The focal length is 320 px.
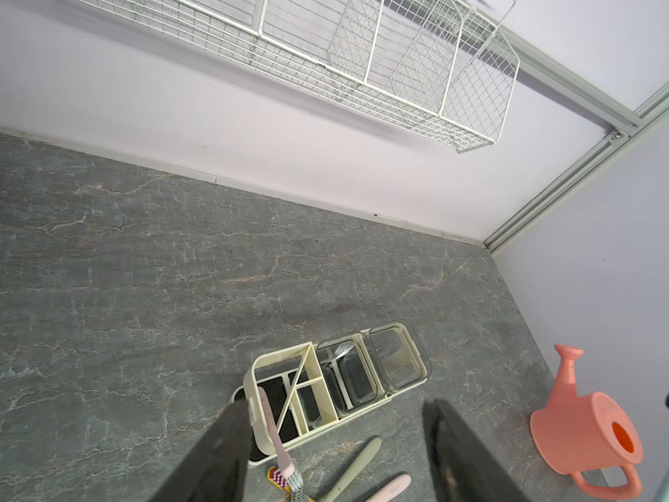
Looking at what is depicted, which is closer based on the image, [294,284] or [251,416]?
[251,416]

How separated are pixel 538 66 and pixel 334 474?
0.639m

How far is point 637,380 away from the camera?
0.623 metres

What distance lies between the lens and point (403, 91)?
1.742ft

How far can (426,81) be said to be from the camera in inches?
20.64

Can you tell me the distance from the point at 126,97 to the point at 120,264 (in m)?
0.243

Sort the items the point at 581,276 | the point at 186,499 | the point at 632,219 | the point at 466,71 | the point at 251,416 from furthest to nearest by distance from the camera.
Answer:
1. the point at 581,276
2. the point at 632,219
3. the point at 466,71
4. the point at 251,416
5. the point at 186,499

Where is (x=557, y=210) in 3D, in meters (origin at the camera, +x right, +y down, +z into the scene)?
(0.548, -0.096, 0.780)

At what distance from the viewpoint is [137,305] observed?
1.317 ft

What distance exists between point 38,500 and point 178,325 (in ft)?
0.599

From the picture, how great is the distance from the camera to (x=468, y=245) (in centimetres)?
84.7

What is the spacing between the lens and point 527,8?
0.459m

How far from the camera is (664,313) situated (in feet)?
1.970

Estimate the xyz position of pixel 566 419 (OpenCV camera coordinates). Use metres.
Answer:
(0.381, 0.258, 0.531)

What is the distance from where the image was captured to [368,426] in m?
0.450

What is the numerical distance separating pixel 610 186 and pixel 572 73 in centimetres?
30.0

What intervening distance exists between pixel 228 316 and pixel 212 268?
3.04 inches

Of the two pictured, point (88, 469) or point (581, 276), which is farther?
point (581, 276)

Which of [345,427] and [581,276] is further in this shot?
[581,276]

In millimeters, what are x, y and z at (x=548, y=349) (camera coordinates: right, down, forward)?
(496, 213, 746)

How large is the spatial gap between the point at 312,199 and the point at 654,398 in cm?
74.2

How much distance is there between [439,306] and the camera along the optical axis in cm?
65.6

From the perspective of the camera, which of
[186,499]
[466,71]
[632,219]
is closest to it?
[186,499]
